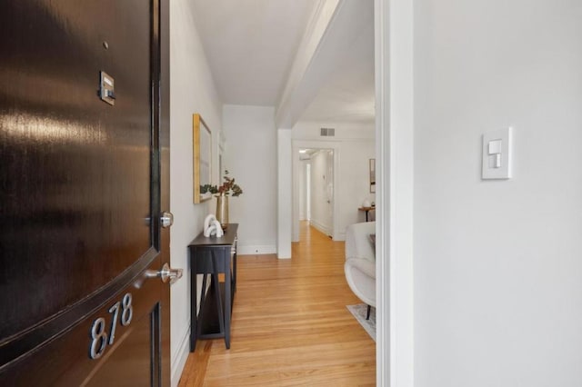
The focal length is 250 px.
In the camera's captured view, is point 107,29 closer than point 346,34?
Yes

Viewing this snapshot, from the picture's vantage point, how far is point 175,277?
0.92 metres

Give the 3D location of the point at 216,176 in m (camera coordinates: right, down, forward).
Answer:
(-1.03, -0.23, 3.48)

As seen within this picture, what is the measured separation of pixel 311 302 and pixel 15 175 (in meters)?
2.64

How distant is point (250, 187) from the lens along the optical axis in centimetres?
456

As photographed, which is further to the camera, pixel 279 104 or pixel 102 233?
pixel 279 104

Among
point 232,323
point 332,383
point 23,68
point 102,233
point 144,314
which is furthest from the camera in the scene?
point 232,323

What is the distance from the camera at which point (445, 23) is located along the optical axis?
715mm

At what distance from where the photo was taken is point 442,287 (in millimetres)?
732

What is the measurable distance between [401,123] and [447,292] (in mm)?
536

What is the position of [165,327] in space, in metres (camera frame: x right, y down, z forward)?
(-0.46, 0.49, 0.91)

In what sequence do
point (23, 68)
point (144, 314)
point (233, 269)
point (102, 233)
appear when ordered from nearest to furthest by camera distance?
point (23, 68) < point (102, 233) < point (144, 314) < point (233, 269)

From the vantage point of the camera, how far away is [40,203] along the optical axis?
1.28ft

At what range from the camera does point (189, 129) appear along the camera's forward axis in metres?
1.97

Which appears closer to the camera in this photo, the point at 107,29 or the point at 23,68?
the point at 23,68

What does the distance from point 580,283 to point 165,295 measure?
112 cm

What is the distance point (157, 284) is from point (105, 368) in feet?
1.04

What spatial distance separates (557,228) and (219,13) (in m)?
2.44

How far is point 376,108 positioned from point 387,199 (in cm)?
34

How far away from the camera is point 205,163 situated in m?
2.51

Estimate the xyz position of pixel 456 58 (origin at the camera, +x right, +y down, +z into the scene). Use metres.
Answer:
(0.45, -0.36, 0.68)

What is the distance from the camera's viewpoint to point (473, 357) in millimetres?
641

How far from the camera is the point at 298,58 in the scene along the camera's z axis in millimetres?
2457
